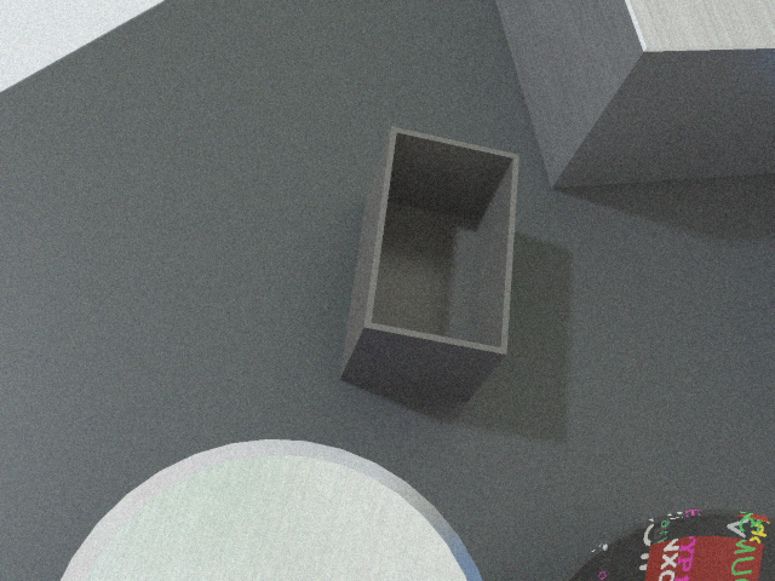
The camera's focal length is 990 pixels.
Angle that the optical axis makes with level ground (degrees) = 62°
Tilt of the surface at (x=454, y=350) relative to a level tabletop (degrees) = 88°
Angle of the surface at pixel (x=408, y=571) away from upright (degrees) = 90°
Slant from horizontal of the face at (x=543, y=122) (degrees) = 90°
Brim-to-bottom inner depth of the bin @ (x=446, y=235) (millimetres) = 38 mm
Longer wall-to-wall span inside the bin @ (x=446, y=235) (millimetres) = 62 mm
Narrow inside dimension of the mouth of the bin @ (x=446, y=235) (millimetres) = 36 mm
